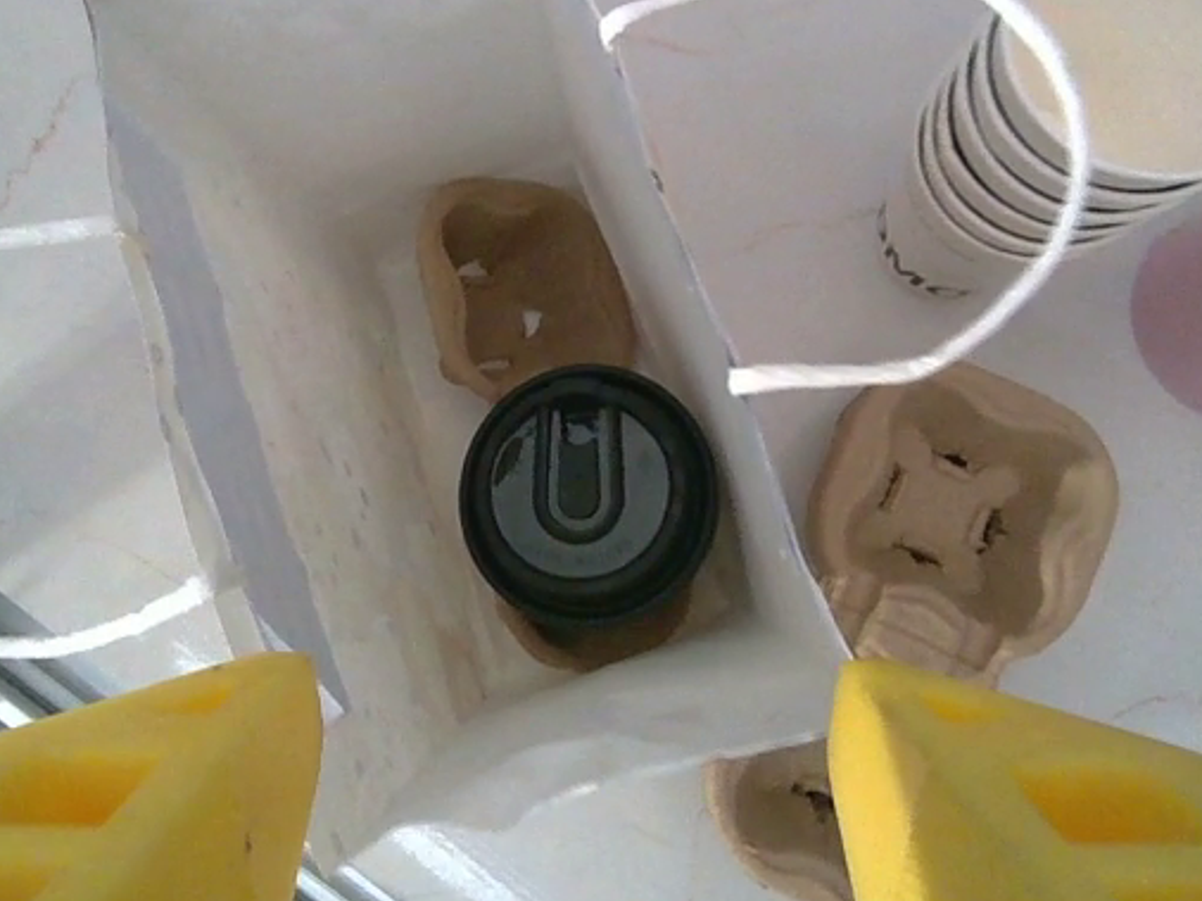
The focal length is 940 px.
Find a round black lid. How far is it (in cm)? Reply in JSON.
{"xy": [592, 507], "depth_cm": 30.1}
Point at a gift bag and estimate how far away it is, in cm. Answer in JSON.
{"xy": [343, 51], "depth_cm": 27.0}
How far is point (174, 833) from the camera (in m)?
0.062
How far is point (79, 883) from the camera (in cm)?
5.5
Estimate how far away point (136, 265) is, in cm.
19.9
